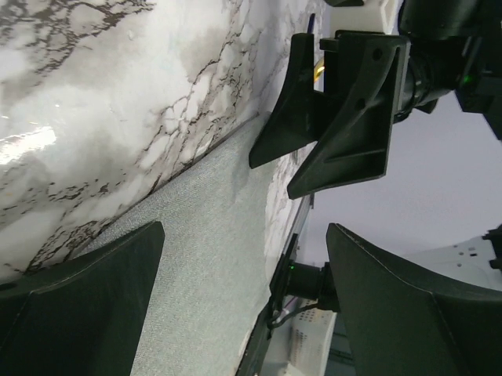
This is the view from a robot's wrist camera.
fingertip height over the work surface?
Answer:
42 millimeters
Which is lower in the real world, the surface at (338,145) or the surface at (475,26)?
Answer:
the surface at (338,145)
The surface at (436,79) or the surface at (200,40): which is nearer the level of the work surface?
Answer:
the surface at (200,40)
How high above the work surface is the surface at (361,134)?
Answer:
93 millimeters
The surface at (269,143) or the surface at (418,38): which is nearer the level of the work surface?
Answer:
the surface at (269,143)
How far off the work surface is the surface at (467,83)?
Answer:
174 millimeters
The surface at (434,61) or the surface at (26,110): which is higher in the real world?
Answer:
the surface at (434,61)
